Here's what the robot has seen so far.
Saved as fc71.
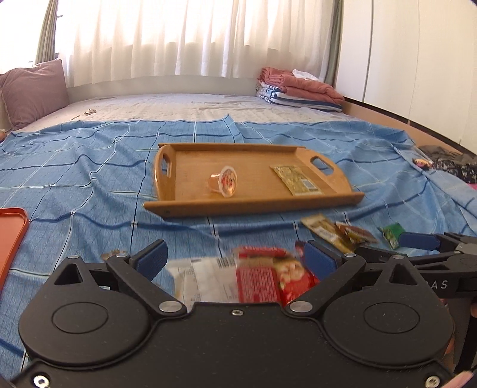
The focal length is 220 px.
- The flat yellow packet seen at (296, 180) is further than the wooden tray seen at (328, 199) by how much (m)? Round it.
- 0.07 metres
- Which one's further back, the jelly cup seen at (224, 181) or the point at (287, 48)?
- the point at (287, 48)
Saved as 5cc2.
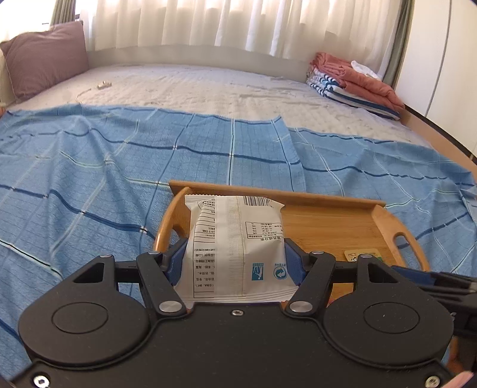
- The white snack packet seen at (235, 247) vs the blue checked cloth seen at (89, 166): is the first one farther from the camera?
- no
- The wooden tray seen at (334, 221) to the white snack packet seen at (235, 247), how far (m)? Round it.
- 0.23 metres
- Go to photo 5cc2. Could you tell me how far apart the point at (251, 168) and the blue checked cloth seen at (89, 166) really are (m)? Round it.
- 0.29 metres
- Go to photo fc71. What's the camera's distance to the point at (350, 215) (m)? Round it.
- 0.33 metres
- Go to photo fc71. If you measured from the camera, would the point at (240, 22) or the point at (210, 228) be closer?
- the point at (210, 228)
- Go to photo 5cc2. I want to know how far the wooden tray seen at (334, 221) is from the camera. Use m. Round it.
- 0.31 metres
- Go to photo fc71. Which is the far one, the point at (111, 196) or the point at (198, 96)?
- the point at (198, 96)
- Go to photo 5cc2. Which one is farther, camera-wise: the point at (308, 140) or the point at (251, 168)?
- the point at (308, 140)
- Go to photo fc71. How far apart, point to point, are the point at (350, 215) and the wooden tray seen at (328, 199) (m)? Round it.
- 0.05 metres
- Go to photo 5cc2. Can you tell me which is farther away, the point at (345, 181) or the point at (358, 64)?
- the point at (358, 64)
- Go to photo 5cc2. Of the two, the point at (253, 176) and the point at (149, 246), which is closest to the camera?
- the point at (149, 246)
